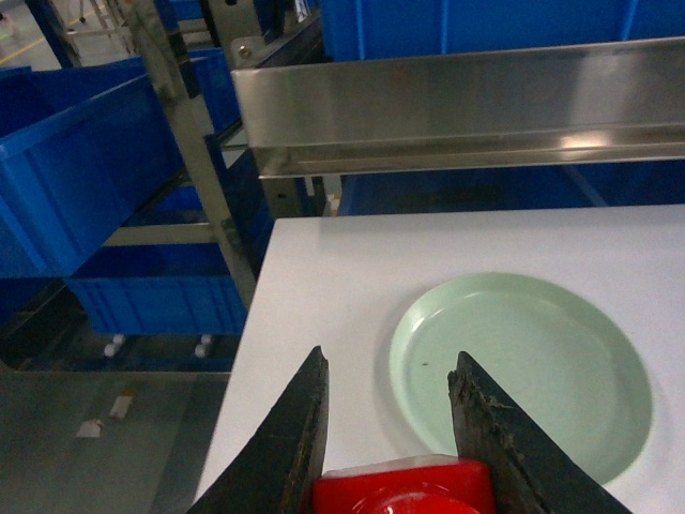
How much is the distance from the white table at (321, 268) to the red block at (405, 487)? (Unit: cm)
37.2 cm

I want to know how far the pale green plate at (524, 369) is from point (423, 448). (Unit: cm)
10.5 cm

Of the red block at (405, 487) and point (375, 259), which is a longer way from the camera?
point (375, 259)

